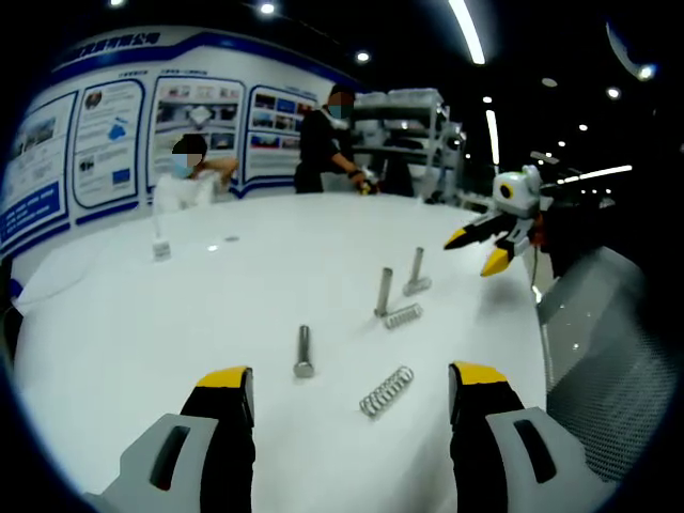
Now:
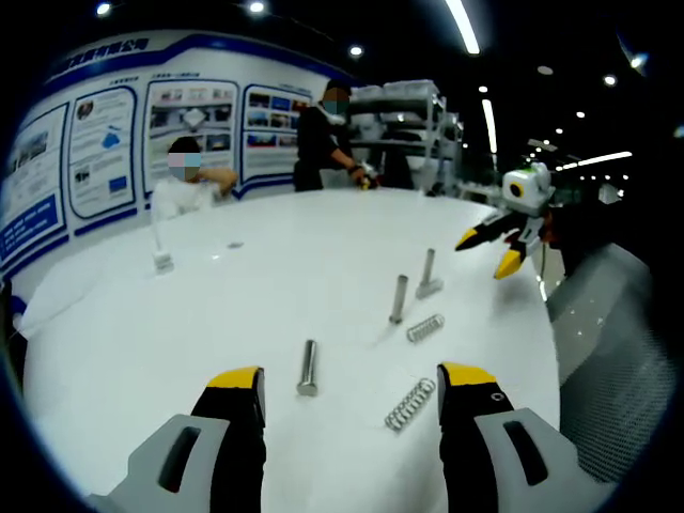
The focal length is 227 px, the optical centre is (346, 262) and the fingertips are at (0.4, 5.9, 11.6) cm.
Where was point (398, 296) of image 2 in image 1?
[383, 289]
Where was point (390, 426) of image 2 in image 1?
[365, 412]
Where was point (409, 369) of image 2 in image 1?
[395, 361]
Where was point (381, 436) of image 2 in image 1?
[360, 422]
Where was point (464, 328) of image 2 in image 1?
[451, 325]
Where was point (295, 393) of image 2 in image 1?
[292, 374]
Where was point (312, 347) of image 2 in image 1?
[305, 332]
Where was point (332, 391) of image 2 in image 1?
[325, 374]
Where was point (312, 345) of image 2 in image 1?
[305, 331]
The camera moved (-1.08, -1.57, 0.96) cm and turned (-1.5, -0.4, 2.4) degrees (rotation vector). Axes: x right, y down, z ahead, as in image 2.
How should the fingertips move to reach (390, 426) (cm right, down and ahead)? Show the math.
Same point in image 1: (365, 412)
Lens distortion: too large to triangulate
Estimated depth ≈ 13.5 cm
Right of the camera ≈ 3.3 cm
Down from the camera ≈ 12.4 cm
Offset = (right, down, depth) - fingertips = (3.3, 12.4, 13.5) - (0.4, 5.9, 11.6) = (2.9, 6.5, 1.9) cm
Between the fingers? no
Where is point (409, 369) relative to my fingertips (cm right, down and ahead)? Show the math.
Same point in image 1: (395, 361)
Lens distortion: too large to triangulate
Estimated depth ≈ 18.8 cm
Right of the camera ≈ 5.9 cm
Down from the camera ≈ 9.9 cm
Offset = (right, down, depth) - fingertips = (5.9, 9.9, 18.8) - (0.4, 5.9, 11.6) = (5.5, 4.0, 7.2) cm
Between the fingers? no
